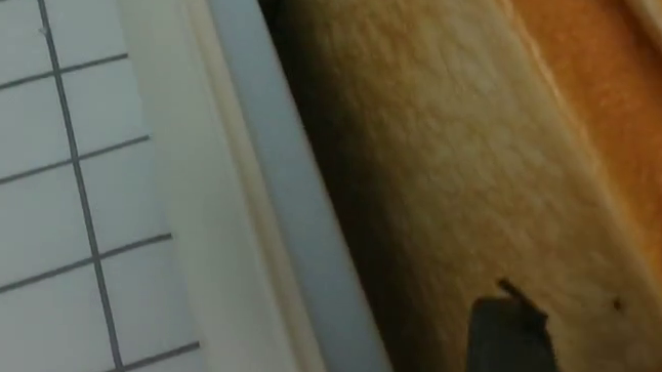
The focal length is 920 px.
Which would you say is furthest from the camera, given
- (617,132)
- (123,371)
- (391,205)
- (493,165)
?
(123,371)

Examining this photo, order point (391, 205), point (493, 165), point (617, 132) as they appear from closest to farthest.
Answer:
point (617, 132) < point (493, 165) < point (391, 205)

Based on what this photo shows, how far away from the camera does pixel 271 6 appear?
21.6cm

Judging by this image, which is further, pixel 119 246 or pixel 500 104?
pixel 119 246

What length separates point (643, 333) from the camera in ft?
0.363

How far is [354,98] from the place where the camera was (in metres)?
0.181

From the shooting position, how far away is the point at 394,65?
0.160 metres

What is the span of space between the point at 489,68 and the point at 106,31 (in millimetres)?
272

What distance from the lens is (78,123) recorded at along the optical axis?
35.3 cm

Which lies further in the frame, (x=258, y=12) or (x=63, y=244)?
(x=63, y=244)

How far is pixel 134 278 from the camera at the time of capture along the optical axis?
12.90 inches

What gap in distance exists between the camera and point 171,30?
187 mm

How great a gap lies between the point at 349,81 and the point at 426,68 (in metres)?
0.035

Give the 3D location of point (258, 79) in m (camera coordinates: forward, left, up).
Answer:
(0.191, 0.015, 0.022)

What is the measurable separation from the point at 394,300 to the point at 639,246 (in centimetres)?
8.3

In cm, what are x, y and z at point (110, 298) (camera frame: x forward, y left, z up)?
(32.4, 7.7, -3.9)

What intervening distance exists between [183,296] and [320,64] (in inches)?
6.09

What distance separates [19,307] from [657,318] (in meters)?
0.260

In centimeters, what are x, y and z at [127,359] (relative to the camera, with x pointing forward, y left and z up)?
(31.5, 6.9, -5.9)

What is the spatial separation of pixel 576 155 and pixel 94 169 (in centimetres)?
25.9

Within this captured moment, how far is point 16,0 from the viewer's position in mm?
376

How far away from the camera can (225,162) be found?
0.577 ft

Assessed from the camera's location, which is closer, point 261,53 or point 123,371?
point 261,53
